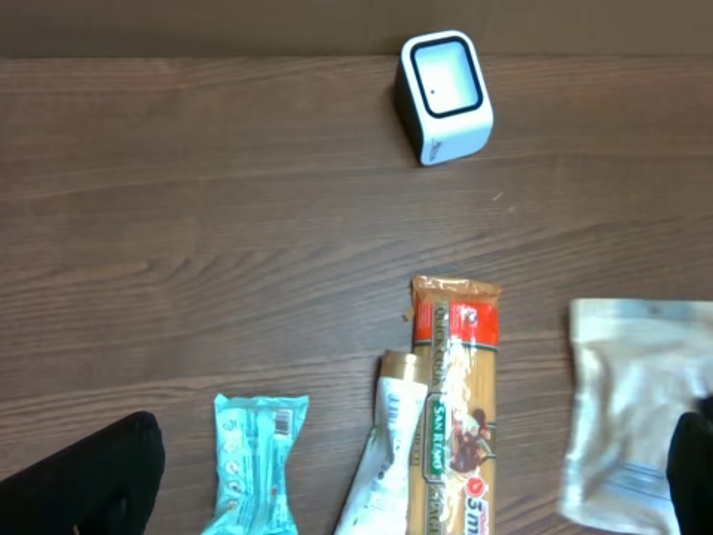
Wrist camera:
Question: The package located at [456, 302] is on the left or the right of the end effector?
Answer: right

Question: Would the gripper still be short of the packet located at [259, 422] after advancing 0.4 m in the direction it points? Yes or no?
Answer: no

Question: How much lateral travel brings the tool tip in line with the packet located at [259, 422] in metres?
Answer: left: 0.133

